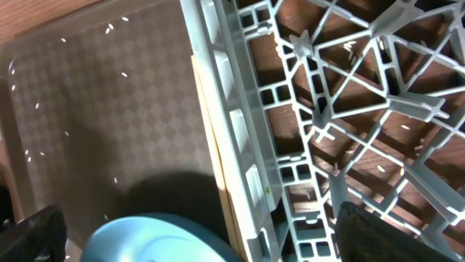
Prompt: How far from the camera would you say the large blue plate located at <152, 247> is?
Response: 0.316 m.

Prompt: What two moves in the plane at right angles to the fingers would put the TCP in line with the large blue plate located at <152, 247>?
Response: Left by 0.055 m, down by 0.185 m.

